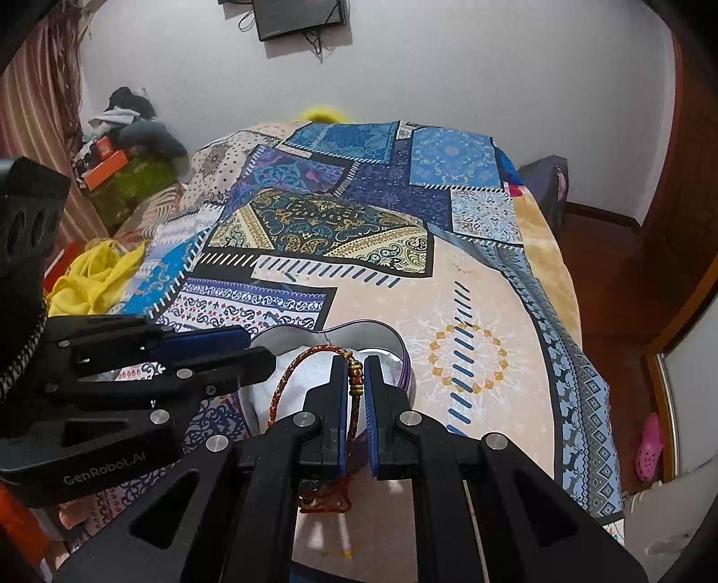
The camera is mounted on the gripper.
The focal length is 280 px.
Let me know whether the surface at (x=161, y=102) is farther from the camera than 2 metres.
No
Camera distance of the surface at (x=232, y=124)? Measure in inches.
47.2 inches
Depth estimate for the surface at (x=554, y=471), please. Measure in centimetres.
9.9 centimetres
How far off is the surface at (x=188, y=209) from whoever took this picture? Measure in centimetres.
50.8 centimetres
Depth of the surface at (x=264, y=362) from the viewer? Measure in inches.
5.0 inches
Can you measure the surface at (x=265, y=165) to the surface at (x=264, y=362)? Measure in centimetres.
46.2 centimetres
